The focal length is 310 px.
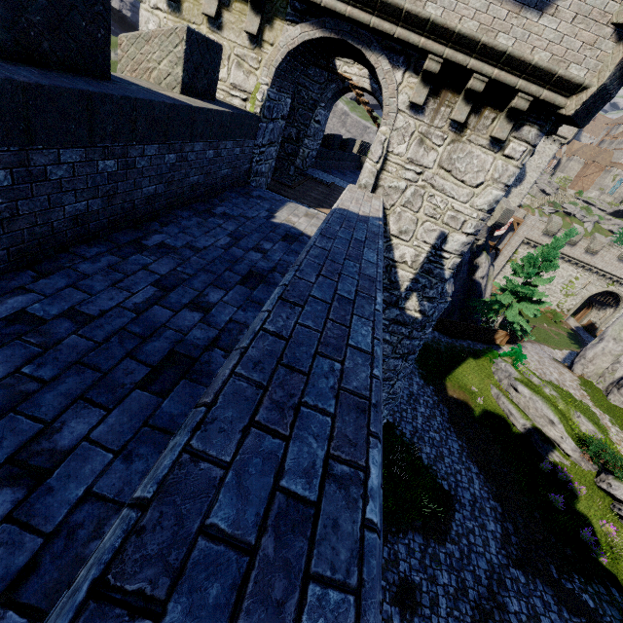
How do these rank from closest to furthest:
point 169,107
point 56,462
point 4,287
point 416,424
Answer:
1. point 56,462
2. point 4,287
3. point 169,107
4. point 416,424

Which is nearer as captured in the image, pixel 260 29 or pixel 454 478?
pixel 260 29

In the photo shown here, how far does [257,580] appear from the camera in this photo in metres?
1.04

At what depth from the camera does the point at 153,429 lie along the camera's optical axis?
2.37m

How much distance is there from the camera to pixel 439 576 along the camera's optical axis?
460 inches

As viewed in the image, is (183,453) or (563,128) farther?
(563,128)

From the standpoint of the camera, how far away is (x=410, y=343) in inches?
392

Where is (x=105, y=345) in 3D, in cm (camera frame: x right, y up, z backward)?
(-186, -30, -282)

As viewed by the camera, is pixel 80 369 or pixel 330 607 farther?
pixel 80 369

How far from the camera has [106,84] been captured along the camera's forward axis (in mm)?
3799

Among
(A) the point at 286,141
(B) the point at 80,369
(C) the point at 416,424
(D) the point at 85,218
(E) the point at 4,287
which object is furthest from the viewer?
(C) the point at 416,424

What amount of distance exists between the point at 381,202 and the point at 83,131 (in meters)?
5.84

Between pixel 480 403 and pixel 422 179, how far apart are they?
18271 mm

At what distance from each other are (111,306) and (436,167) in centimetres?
759

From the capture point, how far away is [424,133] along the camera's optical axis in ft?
24.1

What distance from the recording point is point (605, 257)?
133 ft

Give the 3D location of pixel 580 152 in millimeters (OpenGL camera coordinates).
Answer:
(62807, 37139, -72688)

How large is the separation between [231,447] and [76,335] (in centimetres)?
232

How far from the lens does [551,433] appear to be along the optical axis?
61.1 feet

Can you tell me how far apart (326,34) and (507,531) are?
1958 cm

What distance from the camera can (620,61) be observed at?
5.72 meters

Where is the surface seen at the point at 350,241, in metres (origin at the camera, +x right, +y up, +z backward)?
(0.54, 0.95, -4.26)

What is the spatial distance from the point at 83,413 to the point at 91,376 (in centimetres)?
34
